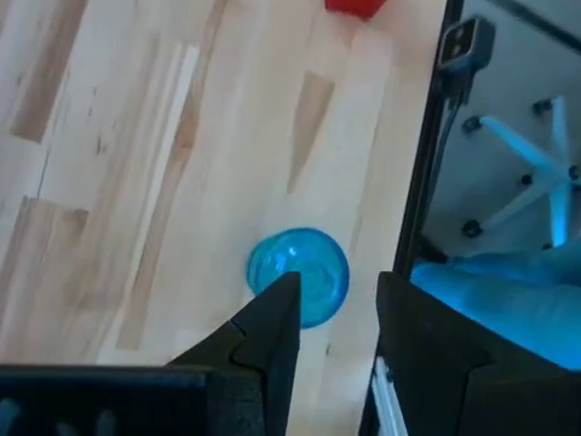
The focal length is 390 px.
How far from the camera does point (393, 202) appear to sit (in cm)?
38.8

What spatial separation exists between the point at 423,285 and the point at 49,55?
1009 millimetres

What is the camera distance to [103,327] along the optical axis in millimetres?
304

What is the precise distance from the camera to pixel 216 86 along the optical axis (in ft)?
1.108

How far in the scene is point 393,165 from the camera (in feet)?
1.279

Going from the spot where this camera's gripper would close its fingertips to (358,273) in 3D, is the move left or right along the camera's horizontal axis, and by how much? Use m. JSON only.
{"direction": "right", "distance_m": 0.051}

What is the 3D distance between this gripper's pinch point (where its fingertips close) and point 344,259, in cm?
17.6

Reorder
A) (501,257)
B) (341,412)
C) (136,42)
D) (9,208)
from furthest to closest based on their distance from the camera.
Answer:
(501,257)
(341,412)
(136,42)
(9,208)

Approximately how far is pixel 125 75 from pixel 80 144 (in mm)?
65

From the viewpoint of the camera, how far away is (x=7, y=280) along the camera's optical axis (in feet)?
0.941

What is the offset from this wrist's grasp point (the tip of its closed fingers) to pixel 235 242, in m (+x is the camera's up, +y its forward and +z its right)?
(-0.001, 0.230, -0.062)

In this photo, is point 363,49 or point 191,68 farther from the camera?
point 363,49

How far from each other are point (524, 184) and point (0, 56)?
166.1cm

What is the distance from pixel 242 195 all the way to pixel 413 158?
0.181 meters

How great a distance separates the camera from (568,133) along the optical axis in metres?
1.493

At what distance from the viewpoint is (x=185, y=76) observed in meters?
0.330

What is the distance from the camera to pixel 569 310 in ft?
2.344

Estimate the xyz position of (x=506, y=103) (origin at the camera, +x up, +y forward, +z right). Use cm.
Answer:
(45.1, 150.2, 85.2)

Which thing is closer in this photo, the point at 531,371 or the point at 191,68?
the point at 531,371

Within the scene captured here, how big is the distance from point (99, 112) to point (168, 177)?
70mm

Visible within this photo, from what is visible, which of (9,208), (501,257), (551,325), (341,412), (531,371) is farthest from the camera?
(501,257)

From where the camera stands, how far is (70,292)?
0.979 ft

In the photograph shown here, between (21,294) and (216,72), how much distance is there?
0.228 m

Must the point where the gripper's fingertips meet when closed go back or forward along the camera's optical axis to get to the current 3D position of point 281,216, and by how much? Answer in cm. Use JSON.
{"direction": "forward", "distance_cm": 24.3}

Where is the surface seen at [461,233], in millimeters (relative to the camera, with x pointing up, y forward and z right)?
(-55, 1402, 626)

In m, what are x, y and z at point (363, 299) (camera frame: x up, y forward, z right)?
(-0.079, 0.375, 0.071)

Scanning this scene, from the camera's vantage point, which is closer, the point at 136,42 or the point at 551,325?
the point at 136,42
